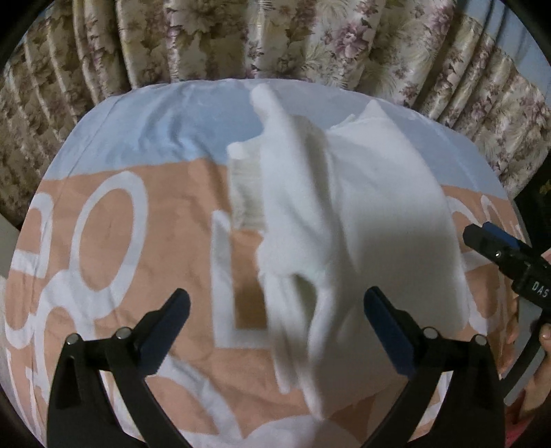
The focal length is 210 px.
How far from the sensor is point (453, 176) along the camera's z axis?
0.271 metres

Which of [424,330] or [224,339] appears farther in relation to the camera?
[224,339]

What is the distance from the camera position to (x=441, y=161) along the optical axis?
284 millimetres

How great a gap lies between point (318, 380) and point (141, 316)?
0.135m

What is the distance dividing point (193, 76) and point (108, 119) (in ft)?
0.946

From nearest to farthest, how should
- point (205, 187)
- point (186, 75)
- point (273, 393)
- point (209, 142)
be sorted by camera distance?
point (273, 393)
point (205, 187)
point (209, 142)
point (186, 75)

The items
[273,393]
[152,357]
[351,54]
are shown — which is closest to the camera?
[152,357]

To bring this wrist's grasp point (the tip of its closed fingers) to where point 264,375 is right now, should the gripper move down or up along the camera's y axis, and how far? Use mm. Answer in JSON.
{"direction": "down", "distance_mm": 68}

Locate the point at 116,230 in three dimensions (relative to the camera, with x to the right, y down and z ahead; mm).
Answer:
(-149, 4, 158)

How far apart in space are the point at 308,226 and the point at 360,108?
328mm

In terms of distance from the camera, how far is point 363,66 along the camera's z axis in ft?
1.295

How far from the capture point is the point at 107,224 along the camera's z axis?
0.522 feet

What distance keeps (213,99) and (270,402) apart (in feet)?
1.206

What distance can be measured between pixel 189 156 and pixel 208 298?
151 mm

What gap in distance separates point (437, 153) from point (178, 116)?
0.444 metres

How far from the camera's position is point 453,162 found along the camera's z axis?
0.296m

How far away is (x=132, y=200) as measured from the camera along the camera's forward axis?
0.574 ft

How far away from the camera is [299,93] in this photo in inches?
12.13

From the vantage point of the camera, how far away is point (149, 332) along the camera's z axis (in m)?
0.064

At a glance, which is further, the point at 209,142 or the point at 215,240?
the point at 209,142

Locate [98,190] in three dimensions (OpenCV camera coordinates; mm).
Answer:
(-201, -41, 175)

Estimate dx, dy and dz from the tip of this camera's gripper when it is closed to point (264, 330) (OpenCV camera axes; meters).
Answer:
(-0.008, 0.039, 0.006)

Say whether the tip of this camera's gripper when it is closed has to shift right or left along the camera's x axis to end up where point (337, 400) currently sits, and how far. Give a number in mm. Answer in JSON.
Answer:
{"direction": "right", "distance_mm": 42}

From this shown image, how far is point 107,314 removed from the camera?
0.121 meters

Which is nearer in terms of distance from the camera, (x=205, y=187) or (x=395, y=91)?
(x=205, y=187)

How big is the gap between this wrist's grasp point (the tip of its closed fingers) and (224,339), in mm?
57

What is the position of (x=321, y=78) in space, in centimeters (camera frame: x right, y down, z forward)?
(13.0, -41.6, 48.1)
